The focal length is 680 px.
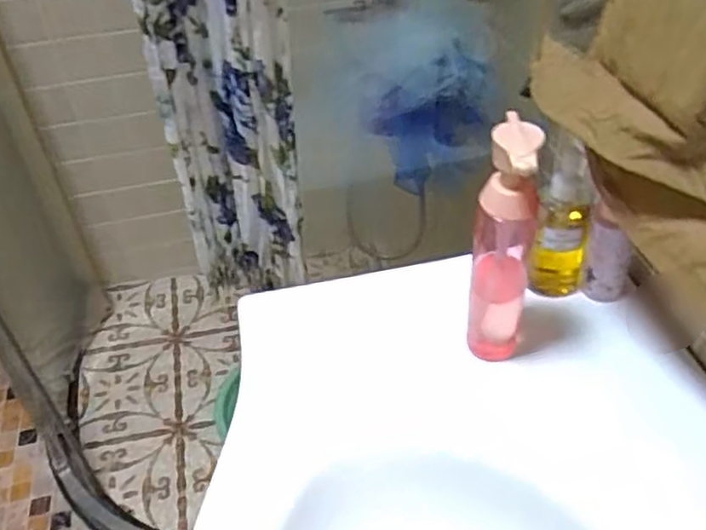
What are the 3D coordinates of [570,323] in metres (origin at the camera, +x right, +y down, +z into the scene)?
(0.229, 0.062, 0.717)

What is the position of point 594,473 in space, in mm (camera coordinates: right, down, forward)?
(216, 186, 606)

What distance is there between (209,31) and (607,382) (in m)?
0.49

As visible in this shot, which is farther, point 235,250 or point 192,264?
point 192,264

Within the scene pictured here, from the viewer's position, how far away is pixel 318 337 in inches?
27.64

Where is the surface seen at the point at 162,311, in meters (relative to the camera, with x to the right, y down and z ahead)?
(-0.569, 0.138, 2.027)

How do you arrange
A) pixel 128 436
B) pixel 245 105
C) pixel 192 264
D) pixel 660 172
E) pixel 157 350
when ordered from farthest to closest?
pixel 192 264
pixel 157 350
pixel 128 436
pixel 245 105
pixel 660 172

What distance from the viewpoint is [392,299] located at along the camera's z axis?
2.429 feet

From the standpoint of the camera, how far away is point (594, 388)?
65.0 cm

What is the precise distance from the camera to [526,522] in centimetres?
61.1

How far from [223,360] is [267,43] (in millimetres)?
1375

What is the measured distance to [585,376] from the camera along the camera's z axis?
659 millimetres

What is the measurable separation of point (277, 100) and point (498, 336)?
0.31m

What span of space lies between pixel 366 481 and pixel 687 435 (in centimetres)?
29.3

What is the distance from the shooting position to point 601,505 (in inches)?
23.34

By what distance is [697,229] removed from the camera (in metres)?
0.49

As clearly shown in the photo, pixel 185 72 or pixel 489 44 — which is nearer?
pixel 185 72

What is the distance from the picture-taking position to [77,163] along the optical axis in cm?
187.5

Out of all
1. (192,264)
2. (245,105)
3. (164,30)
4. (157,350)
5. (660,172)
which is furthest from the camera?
(192,264)

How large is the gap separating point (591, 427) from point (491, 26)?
0.44m

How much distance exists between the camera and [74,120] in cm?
179.3

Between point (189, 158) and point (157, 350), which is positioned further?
point (157, 350)

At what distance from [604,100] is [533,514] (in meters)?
0.36
